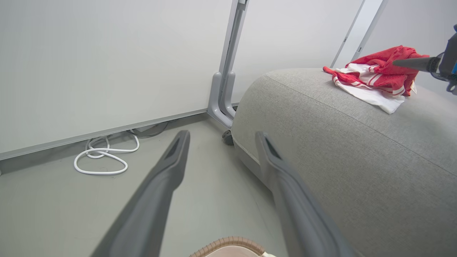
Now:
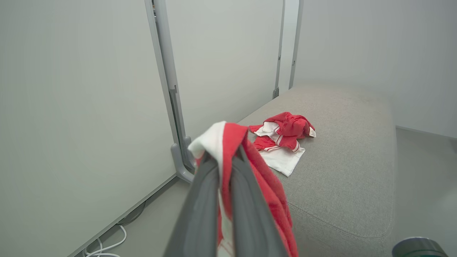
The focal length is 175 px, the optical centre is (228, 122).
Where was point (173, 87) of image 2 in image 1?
[243, 1]
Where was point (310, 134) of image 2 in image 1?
[412, 87]
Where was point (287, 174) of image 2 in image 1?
[390, 111]
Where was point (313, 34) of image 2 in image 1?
[394, 22]
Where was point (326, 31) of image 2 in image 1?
[412, 22]
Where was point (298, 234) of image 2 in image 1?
[397, 181]
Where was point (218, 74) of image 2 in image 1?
[288, 17]
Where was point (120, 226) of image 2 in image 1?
[134, 136]
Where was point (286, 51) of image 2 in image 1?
[355, 35]
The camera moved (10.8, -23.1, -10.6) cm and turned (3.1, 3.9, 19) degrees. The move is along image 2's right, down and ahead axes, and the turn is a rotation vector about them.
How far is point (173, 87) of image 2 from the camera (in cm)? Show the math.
Match in image 1: (243, 1)
Lens distortion: small
Without the rotation = (243, 1) rotated by (-3.1, -3.9, -19) degrees = (194, 17)
Disparity in y = 17 - 87 = -70 px
Pixels from centre = 17 - 122 = -105 px
Depth = (focal length * move down - pixels from centre * move ahead) / disparity = (175 * (-23.1) - (-105) * (-10.6)) / (-70) = (-4042.5 - 1113) / (-70) = -5155.5 / (-70) = 73.7 cm
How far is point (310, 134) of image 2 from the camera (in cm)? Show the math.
Match in image 1: (412, 87)
Lens distortion: too large to triangulate
Estimated depth ≈ 54.1 cm
